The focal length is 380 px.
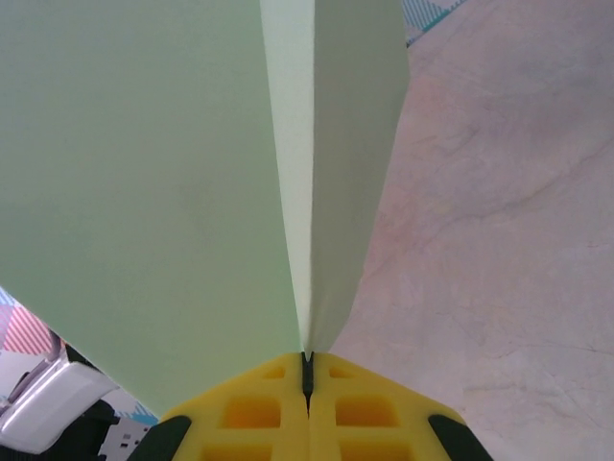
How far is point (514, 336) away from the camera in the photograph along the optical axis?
34.5 centimetres

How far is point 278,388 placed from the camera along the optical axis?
0.237 feet

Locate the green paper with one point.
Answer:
[144,173]

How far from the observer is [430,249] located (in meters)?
0.509

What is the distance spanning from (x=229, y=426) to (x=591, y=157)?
373 mm

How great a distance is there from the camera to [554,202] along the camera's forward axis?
34.0 cm

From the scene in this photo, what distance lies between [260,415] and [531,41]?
50.9 cm

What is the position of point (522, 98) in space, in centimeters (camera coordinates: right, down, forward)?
(24.5, -14.8, 41.5)

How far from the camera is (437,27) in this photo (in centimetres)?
66.4

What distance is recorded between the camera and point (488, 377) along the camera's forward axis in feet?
1.182

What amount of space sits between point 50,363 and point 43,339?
0.425m

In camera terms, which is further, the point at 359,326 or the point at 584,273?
the point at 359,326

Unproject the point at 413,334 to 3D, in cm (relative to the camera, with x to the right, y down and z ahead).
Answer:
(14.6, 13.6, 49.8)

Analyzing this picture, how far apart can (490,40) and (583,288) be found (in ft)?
1.197

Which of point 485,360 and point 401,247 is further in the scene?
point 401,247

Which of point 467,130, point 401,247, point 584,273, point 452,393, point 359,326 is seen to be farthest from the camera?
point 359,326

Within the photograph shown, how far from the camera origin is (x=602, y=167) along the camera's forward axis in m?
0.306

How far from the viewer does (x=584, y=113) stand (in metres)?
0.335
